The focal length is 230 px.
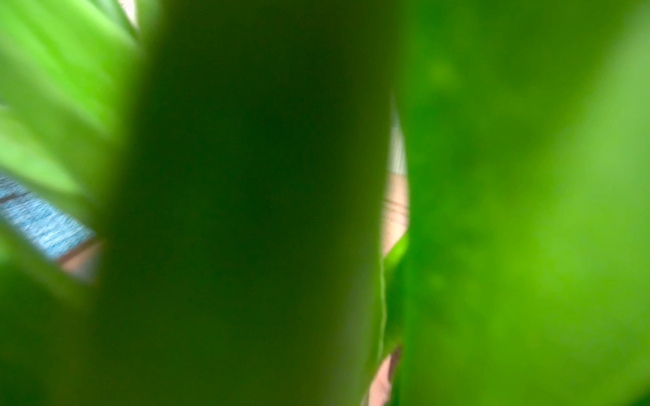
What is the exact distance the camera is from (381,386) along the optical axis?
63mm

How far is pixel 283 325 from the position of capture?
49 millimetres

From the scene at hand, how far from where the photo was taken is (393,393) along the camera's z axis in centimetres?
5.8

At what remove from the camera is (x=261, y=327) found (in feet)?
0.158
